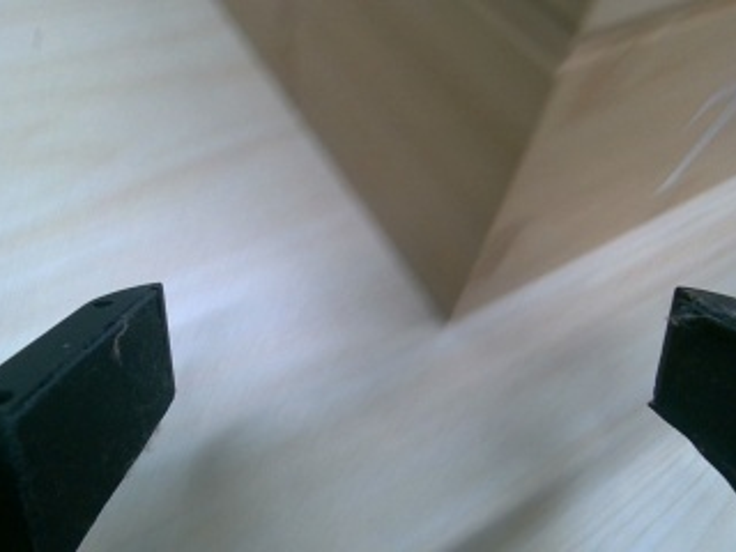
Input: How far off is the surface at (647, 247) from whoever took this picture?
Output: About 14 cm from the camera.
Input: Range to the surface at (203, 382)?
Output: 11 cm.
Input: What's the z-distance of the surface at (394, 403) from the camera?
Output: The surface at (394, 403) sits about 11 cm away.
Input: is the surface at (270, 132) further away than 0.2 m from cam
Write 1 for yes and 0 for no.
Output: 0
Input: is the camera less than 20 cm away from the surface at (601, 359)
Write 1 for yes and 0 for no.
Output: 1
